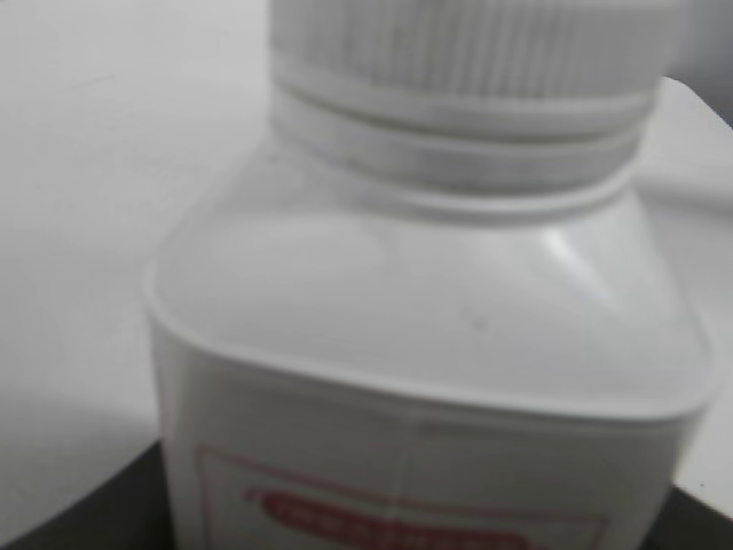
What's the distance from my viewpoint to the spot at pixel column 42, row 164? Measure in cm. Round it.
roughly 25 cm

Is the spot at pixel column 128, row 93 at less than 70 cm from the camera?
yep

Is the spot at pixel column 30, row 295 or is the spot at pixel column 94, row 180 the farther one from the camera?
the spot at pixel column 94, row 180

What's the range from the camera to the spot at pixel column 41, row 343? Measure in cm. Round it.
roughly 17 cm

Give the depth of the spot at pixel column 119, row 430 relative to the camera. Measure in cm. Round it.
roughly 16 cm

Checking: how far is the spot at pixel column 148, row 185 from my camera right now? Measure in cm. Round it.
roughly 25 cm

